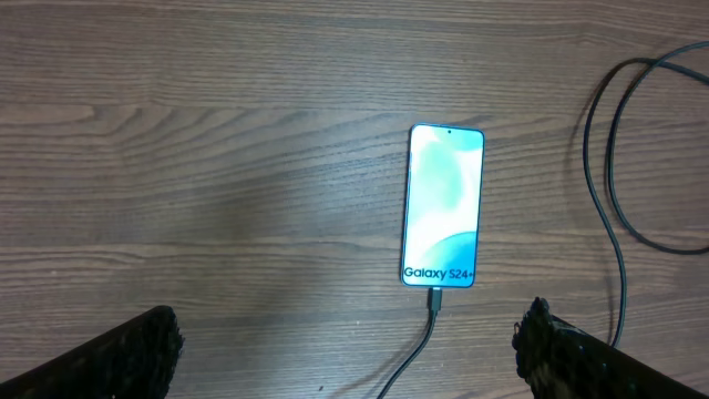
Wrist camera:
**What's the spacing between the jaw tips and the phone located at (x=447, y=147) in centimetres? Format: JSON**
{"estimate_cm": 28.5}

